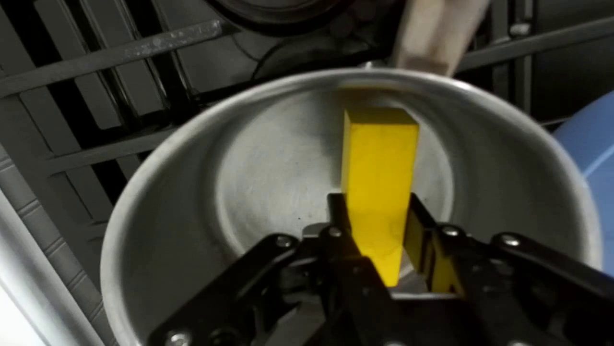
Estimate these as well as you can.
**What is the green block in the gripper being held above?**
The block is yellow, not green; it's above a pot.

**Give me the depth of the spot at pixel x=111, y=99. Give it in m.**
It's 0.229m away.

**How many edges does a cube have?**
A cube has twelve edges.

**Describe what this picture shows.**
A black robotic gripper holds a yellow rectangular block over a silver metal pot sitting on a stove with dark grates.

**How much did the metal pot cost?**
The photo can't show what the pot cost.

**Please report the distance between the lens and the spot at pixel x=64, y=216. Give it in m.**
It's about 0.235m away.

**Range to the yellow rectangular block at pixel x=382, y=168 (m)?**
Depth: 0.153m.

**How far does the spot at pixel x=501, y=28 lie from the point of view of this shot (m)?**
Estimated at 0.189m.

